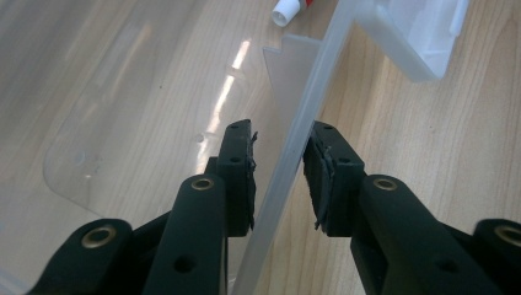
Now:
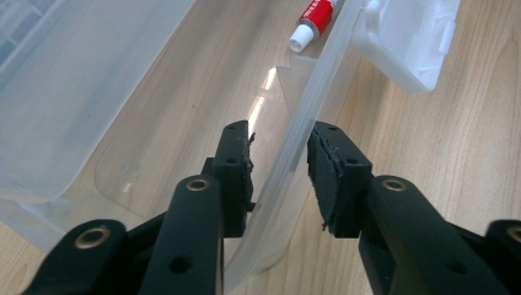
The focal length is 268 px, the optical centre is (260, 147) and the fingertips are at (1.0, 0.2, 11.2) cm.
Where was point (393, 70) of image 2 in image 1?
[399, 53]
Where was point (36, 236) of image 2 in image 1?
out of view
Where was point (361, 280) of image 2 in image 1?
[351, 282]
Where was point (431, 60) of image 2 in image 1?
[440, 42]
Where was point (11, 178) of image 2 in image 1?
out of view
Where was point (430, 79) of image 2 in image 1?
[439, 64]
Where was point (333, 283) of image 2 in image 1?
[321, 286]
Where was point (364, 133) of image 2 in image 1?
[354, 121]
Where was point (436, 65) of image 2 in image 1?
[446, 48]
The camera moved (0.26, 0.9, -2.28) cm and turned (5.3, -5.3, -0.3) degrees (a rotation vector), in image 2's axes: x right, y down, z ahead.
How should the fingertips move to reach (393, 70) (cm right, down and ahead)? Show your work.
Same point in image 1: (399, 53)
Lens distortion: small
Without the rotation = (399, 53) rotated by (-5.3, 5.3, 0.3) degrees = (428, 77)
Parallax in x = 428 - 393 = 35 px
Pixels from centre = 428 - 260 = 168 px
Depth = (focal length * move right - pixels from centre * move ahead) / parallax = (268 * 0.26 - 168 * (-2.28)) / 35 = (69.68 - (-383.04)) / 35 = 452.72 / 35 = 12.9 cm
Right of the camera = (x - centre x) * depth / focal length = (393 - 260) * 12.9 / 268 = 6.4 cm
Down from the camera = (y - centre y) * depth / focal length = (70 - 147) * 12.9 / 268 = -3.7 cm
From the fingertips = (right, down, depth) - fingertips = (6.4, -3.7, 12.9) - (1.0, 0.2, 11.2) = (5.4, -3.9, 1.7) cm
Is that point where the fingertips would close? no
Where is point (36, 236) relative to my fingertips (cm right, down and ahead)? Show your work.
Same point in image 1: out of view, so can't triangulate
Depth by eye: about 21.5 cm
Right of the camera: about -18.2 cm
Down from the camera: about 7.2 cm
From the fingertips = (right, down, depth) - fingertips = (-18.2, 7.2, 21.5) - (1.0, 0.2, 11.2) = (-19.2, 7.0, 10.3) cm
Is that point where the fingertips would close? no
